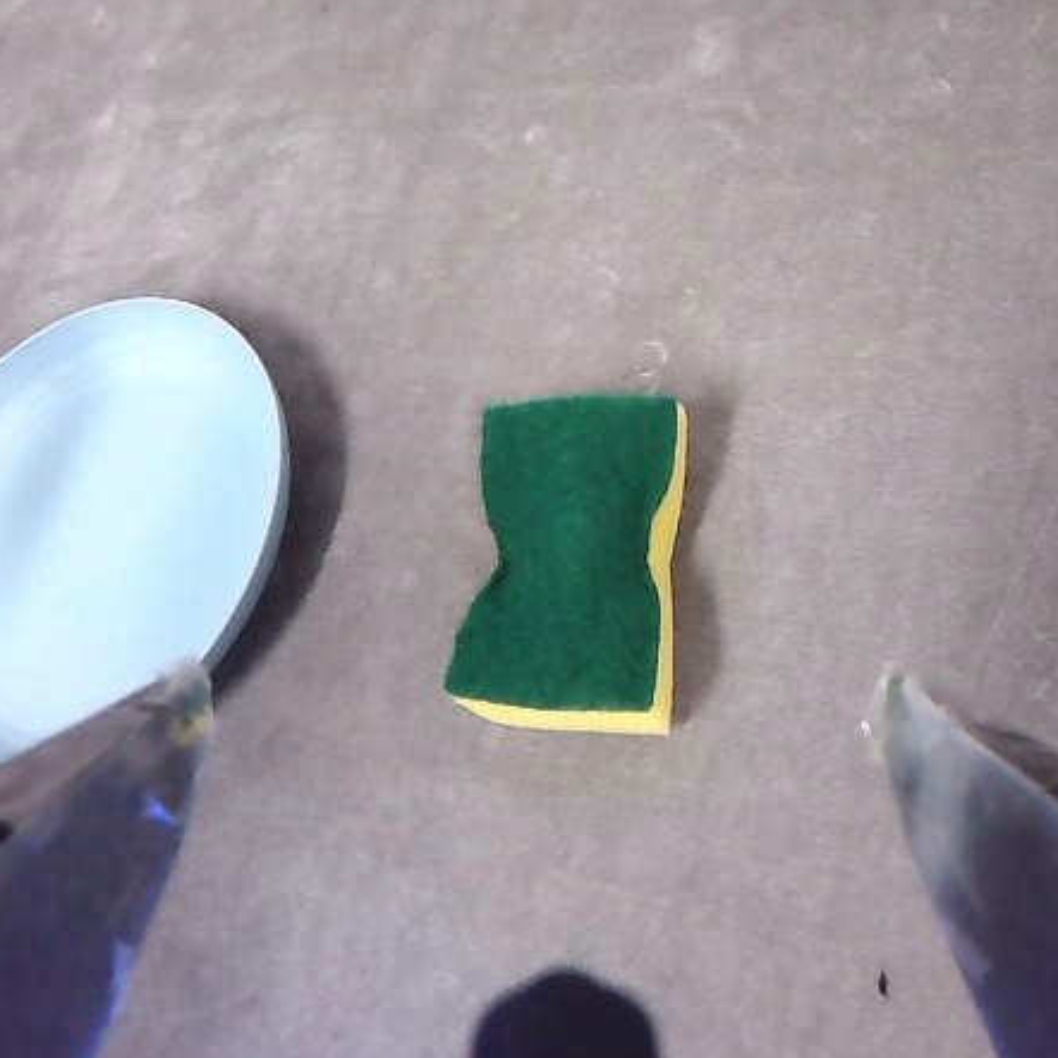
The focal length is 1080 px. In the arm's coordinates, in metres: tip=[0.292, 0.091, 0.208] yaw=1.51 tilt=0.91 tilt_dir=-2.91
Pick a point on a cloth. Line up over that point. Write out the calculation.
Cloth: pixel (568, 563)
Spot straight below the gripper: (787, 901)
Error right in the image: about -0.051 m
Error up in the image: about 0.092 m
Image right, in the arm's axes = (cos(yaw), sin(yaw)) = (cos(1.51), sin(1.51)) = (0.061, 0.998)
Image up, in the arm's axes = (-sin(yaw), cos(yaw)) = (-0.998, 0.061)
Move = error right * image right + error up * image up = -0.051 * (0.061, 0.998) + 0.092 * (-0.998, 0.061) = (-0.095, -0.045) m
New position = tip + move = (0.292, 0.091) + (-0.095, -0.045) = (0.197, 0.046) m
Distance to move = sqrt((-0.095)^2 + (-0.045)^2) = 0.105 m
Lined up before moving (within 0.02 m)? 0.105 >= 0.02, so no
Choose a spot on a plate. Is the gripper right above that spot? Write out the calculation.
Plate: pixel (75, 527)
Spot straight below the gripper: (787, 901)
Error right in the image: about -0.271 m
Error up in the image: about 0.152 m
Image right, in the arm's axes = (cos(yaw), sin(yaw)) = (cos(1.51), sin(1.51)) = (0.061, 0.998)
Image up, in the arm's axes = (-sin(yaw), cos(yaw)) = (-0.998, 0.061)
Move = error right * image right + error up * image up = -0.271 * (0.061, 0.998) + 0.152 * (-0.998, 0.061) = (-0.168, -0.261) m
New position = tip + move = (0.292, 0.091) + (-0.168, -0.261) = (0.124, -0.170) m
Distance to move = sqrt((-0.168)^2 + (-0.261)^2) = 0.310 m
Lined up (within 0.02 m)? 0.310 >= 0.02, so no
